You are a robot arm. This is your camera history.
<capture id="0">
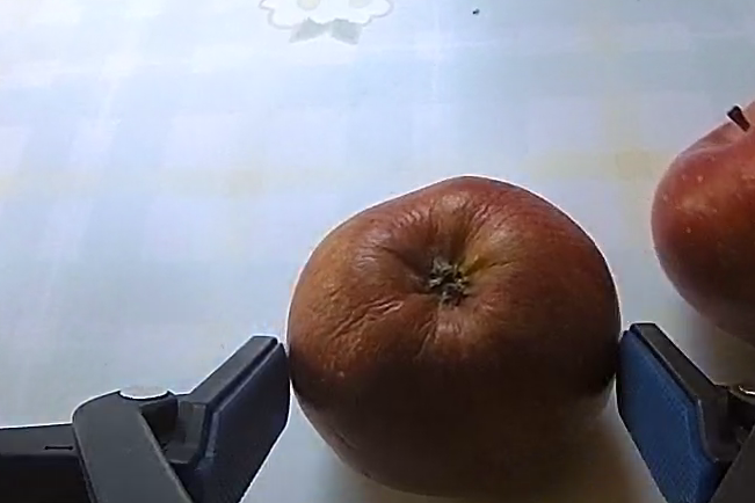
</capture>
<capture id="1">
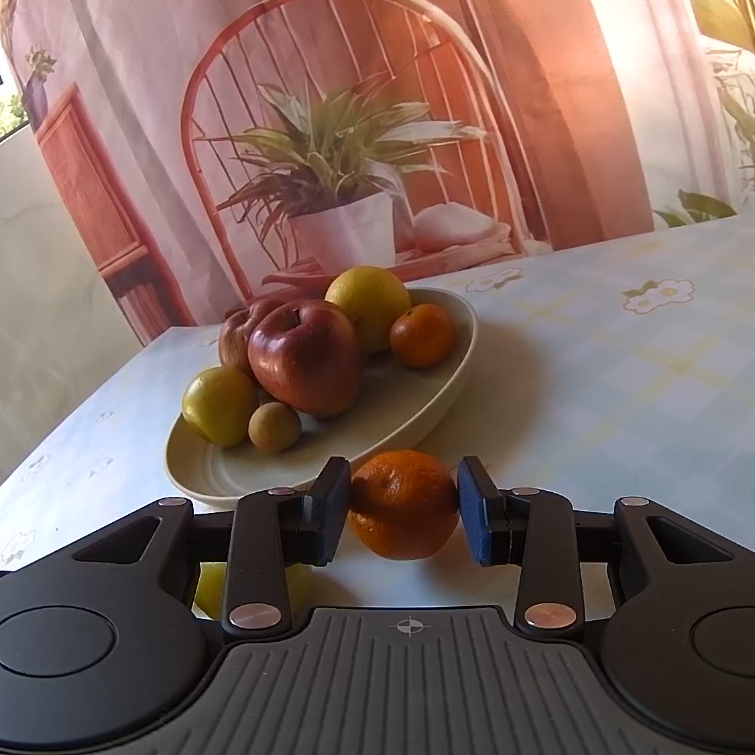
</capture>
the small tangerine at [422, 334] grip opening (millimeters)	38
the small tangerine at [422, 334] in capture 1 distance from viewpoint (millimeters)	270
